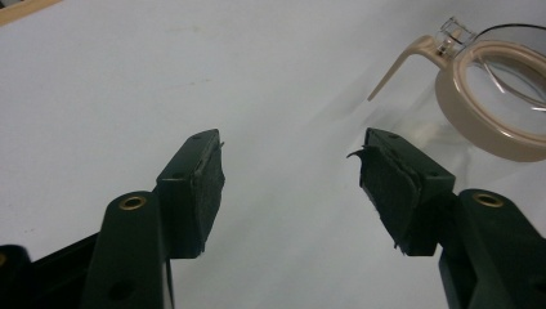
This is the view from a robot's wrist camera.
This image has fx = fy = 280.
How much is the distance from the spot at (37,108) to the jar at (475,129)?

The distance separating the spot at (37,108) and the jar at (475,129) is roughly 312 mm.

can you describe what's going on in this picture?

two dark gripper fingers with rough, worn pads are held open over a mostly bare white surface. a clear container with a beige rim and a curved beige handle sits at the upper right, partly cut off by the edge of the photo. there's a bit of light wood-coloured edging in the top left corner.

From the camera, how far is the spot at (47,191)?

The estimated depth of the spot at (47,191) from the camera is 195 mm.

Find the distance between the spot at (4,106) and the camera.

The distance between the lens and the spot at (4,106) is 223 mm.

How far away from the viewer does the jar at (475,129) sit?

Measured from the camera, the jar at (475,129) is 153 mm away.

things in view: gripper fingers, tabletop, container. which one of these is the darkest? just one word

fingers

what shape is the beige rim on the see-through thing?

a round ring

